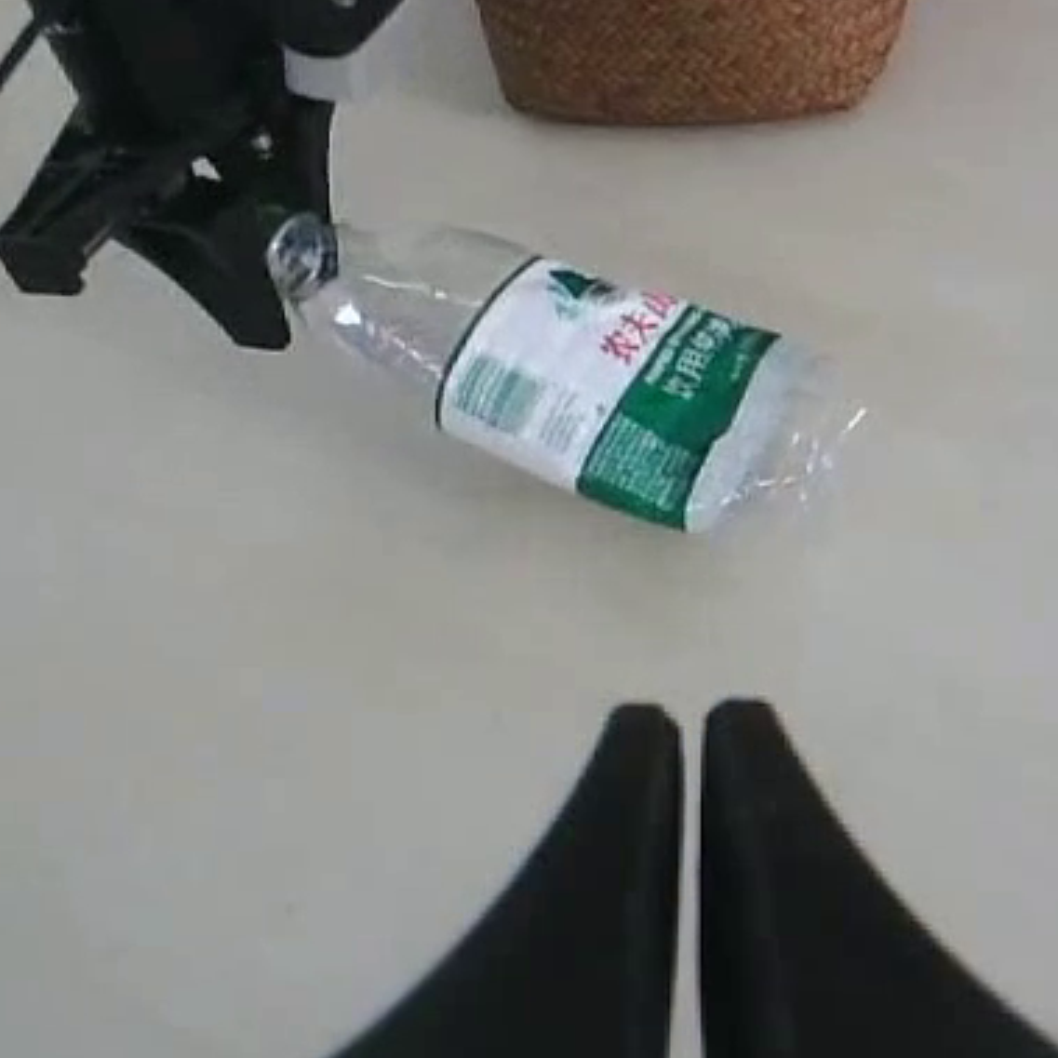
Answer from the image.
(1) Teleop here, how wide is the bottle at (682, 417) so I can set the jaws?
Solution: 6.7 centimetres
